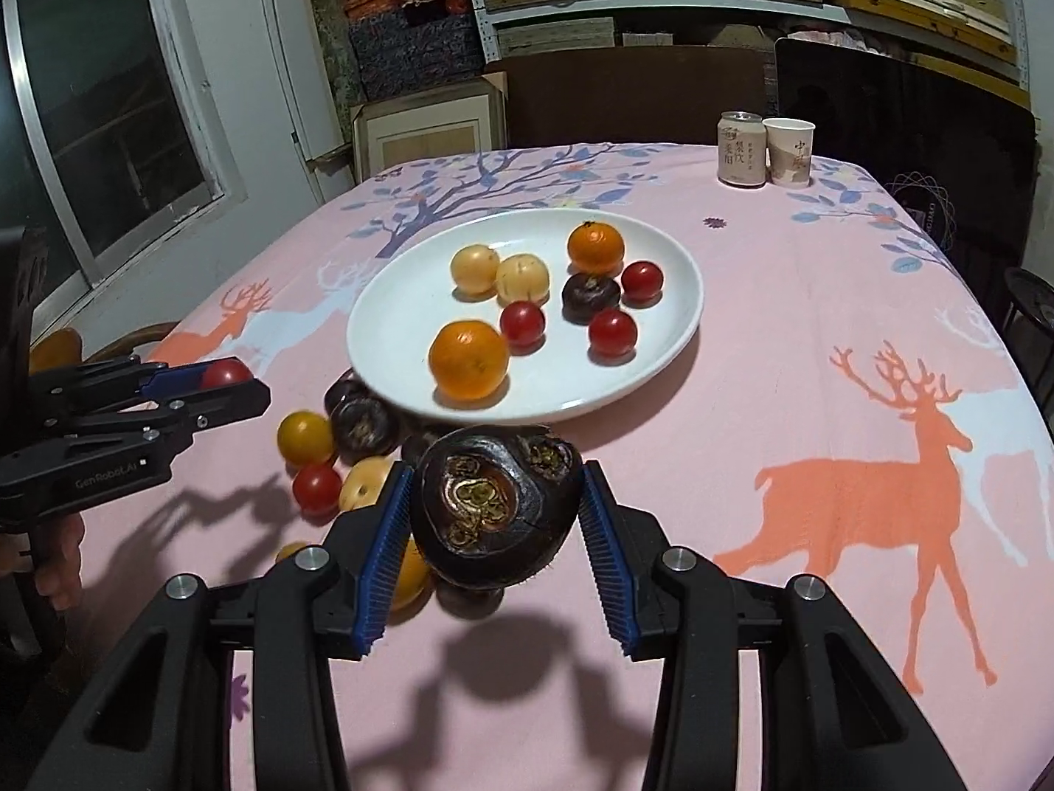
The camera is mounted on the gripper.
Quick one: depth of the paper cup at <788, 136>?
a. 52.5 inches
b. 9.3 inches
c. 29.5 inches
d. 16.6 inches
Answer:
d
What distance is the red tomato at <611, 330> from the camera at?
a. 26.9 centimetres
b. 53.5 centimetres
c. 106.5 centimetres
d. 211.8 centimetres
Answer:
a
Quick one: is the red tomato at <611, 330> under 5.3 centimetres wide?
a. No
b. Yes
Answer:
b
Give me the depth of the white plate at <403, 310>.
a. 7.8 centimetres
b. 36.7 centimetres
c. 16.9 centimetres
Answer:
b
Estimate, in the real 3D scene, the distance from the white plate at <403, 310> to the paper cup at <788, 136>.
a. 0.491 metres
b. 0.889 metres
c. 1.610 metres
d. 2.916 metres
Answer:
a
